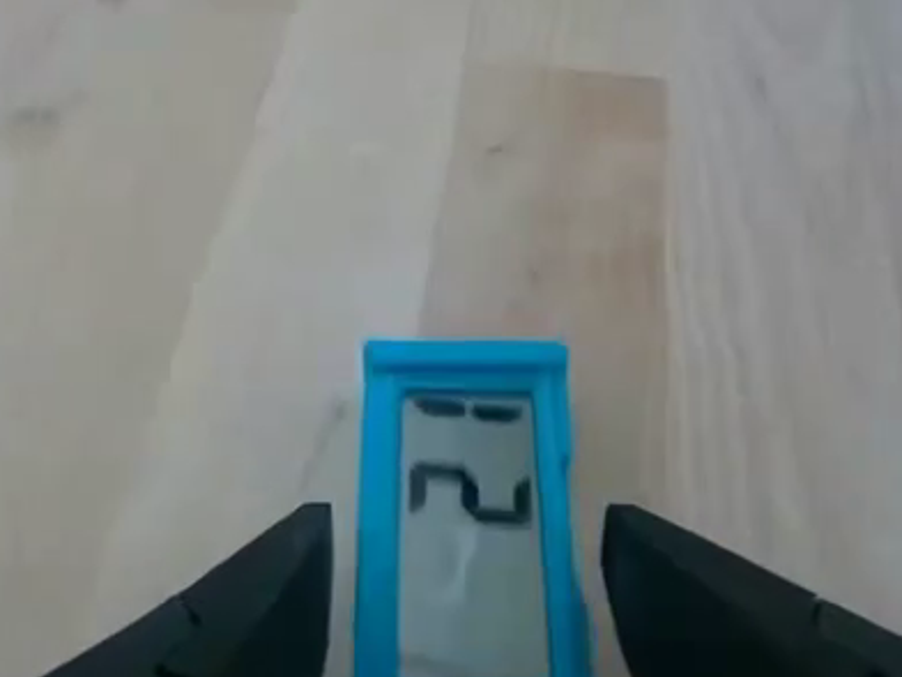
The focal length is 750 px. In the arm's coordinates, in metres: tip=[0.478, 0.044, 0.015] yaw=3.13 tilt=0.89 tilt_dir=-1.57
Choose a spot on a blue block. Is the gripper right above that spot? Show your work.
Blue block: at (477, 542)
Where the gripper would land: (466, 530)
Offset right in the image ≈ 0.002 m
Offset up in the image ≈ -0.001 m
Image right, in the arm's axes = (cos(yaw), sin(yaw)) = (cos(3.13), sin(3.13)) = (-1.000, 0.012)
Image up, in the arm's axes = (-sin(yaw), cos(yaw)) = (-0.012, -1.000)
Move = offset right · image right + offset up · image up = 0.002 · (-1.000, 0.012) + (-0.001) · (-0.012, -1.000) = (-0.002, 0.001) m
New position = tip + move = (0.478, 0.044) + (-0.002, 0.001) = (0.476, 0.045) m
Distance to move = √((-0.002)² + 0.001²) = 0.002 m
Lined up (within 0.02 m)? 0.002 < 0.02, so yes
